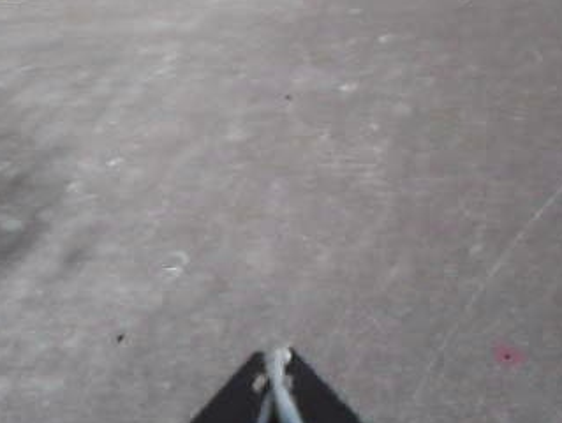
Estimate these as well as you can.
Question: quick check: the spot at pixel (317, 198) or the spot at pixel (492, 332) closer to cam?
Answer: The spot at pixel (492, 332).

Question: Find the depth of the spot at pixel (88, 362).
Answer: About 32.9 cm.

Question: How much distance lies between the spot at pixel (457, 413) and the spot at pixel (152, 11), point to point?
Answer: About 54.3 cm.

